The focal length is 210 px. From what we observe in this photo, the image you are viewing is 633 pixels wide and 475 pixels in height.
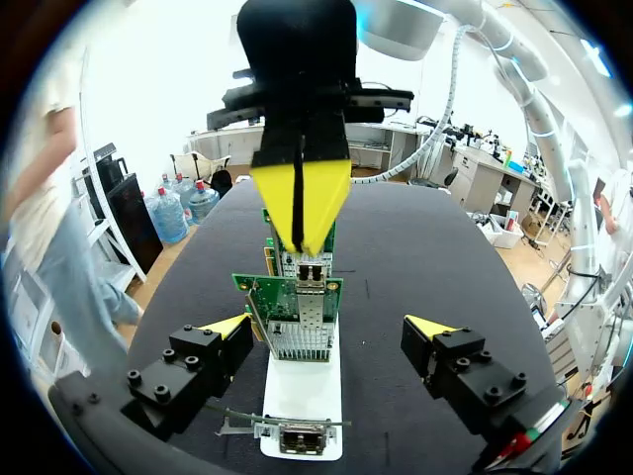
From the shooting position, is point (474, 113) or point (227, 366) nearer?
point (227, 366)

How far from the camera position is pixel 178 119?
1724mm

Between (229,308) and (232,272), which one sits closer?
(229,308)

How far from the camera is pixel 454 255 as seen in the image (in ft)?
1.18

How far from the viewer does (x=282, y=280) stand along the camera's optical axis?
11.8 centimetres

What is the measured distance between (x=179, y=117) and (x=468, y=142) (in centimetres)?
327.4

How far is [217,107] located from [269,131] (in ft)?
10.87

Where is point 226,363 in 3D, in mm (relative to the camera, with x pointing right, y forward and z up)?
(-41, 67, -50)

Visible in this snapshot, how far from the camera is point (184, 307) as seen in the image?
24.6 cm

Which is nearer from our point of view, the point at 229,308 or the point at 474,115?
the point at 229,308

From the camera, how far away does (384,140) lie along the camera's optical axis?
98.66 inches

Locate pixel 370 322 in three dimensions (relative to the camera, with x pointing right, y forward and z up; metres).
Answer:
(0.058, 0.255, -0.105)

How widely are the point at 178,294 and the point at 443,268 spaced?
453mm

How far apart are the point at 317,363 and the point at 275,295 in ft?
0.43

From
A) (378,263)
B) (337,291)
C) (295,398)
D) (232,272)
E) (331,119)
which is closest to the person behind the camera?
(331,119)

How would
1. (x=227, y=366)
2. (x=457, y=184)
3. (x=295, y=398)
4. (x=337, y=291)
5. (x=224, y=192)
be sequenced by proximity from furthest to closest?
1. (x=224, y=192)
2. (x=457, y=184)
3. (x=295, y=398)
4. (x=337, y=291)
5. (x=227, y=366)

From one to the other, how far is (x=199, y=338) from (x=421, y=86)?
10.506ft

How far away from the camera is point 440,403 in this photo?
158 mm

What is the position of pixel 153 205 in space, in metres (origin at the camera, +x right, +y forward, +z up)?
(-1.410, 1.250, 0.299)

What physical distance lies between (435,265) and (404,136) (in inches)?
102.36

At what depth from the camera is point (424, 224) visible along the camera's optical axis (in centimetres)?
44.2

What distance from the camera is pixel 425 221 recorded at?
453 millimetres

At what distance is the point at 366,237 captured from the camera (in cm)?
39.6
